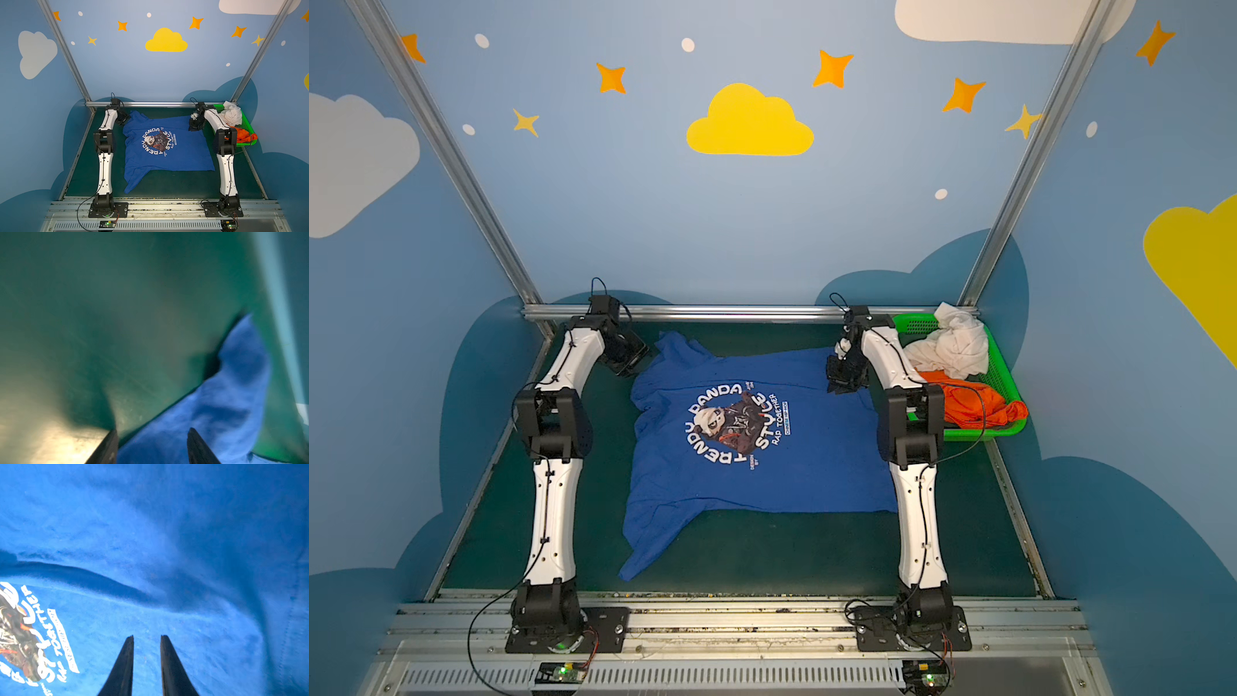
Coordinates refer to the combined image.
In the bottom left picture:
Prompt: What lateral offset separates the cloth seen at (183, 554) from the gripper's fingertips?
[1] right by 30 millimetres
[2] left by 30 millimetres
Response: [1] right by 30 millimetres

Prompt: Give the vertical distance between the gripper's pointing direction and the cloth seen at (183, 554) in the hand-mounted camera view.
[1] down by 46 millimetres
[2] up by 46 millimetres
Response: [2] up by 46 millimetres

